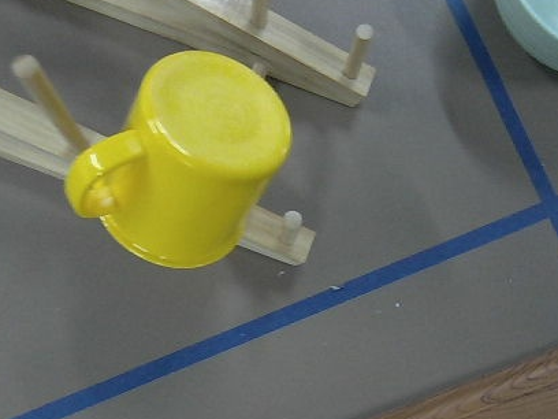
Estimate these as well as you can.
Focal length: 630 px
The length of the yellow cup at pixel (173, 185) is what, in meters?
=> 0.094 m
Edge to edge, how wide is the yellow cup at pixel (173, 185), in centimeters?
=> 6.2 cm
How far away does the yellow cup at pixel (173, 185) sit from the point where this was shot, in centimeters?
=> 25.1 cm
